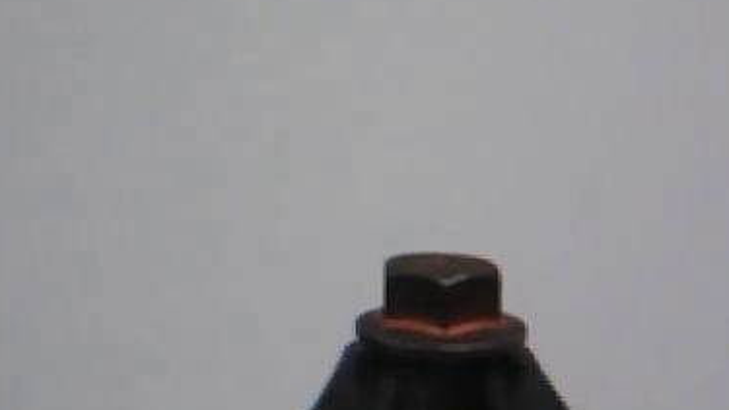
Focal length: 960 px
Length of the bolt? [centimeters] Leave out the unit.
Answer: 1.4
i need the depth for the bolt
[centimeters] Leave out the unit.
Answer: 10.9
